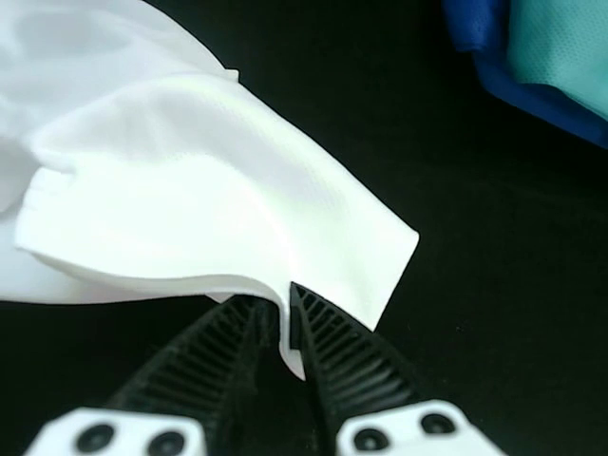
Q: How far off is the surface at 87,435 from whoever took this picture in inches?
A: Around 2.8 in
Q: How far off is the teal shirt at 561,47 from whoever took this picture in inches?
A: Around 6.0 in
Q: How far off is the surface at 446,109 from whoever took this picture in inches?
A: Around 8.0 in
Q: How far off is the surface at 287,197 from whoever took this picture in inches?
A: Around 5.9 in
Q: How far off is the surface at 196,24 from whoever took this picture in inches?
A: Around 7.4 in
